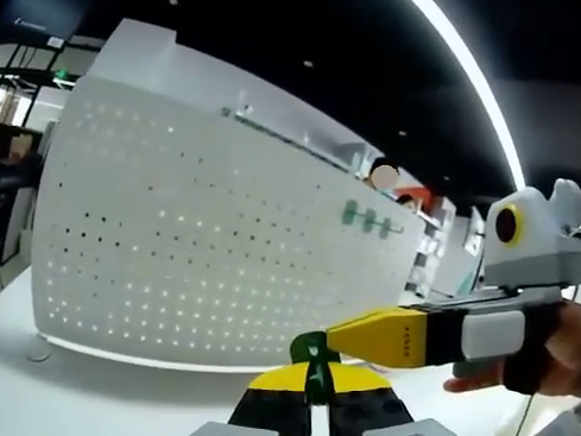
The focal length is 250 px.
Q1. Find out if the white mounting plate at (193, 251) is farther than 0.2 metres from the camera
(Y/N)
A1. Y

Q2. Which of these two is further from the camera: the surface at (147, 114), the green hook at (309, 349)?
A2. the surface at (147, 114)

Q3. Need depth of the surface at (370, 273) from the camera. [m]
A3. 0.474 metres

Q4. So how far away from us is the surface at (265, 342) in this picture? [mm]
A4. 385 millimetres

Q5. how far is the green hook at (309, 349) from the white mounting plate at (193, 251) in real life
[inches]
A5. 9.7 inches

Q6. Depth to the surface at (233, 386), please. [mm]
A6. 321 millimetres

